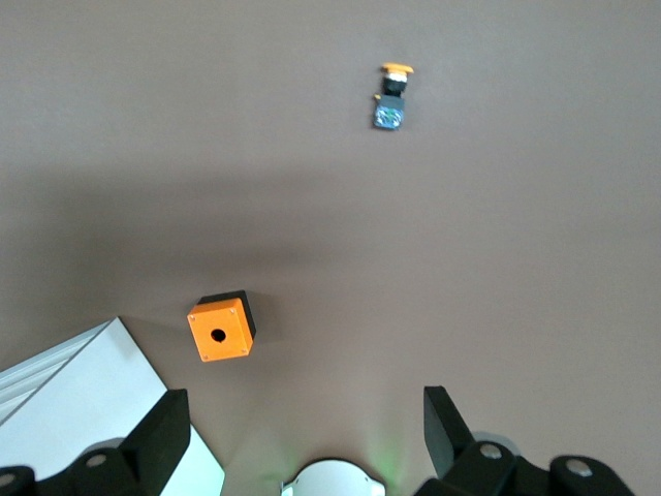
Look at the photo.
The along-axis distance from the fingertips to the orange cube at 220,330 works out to 41.1 centimeters.
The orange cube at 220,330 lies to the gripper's left.
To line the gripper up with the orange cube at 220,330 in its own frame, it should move 14.9 centimeters left and 10.6 centimeters down.
